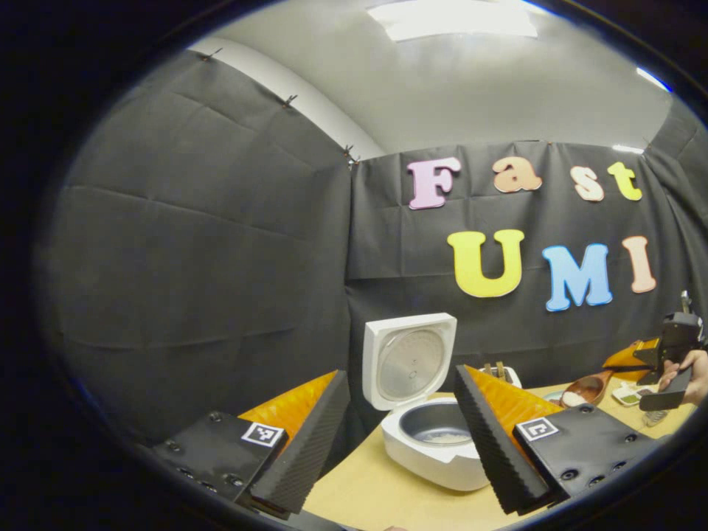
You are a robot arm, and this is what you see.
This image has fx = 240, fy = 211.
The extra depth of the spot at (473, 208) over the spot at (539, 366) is 34.1 cm.
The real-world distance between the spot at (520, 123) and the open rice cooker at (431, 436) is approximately 347.4 cm.
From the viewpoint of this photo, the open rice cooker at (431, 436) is 47.4 cm away.
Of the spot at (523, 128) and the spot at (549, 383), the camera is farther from the spot at (523, 128).
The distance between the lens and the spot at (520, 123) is 187.6 cm.
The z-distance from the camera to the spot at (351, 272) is 131.4 cm.
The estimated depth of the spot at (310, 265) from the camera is 110.8 cm.
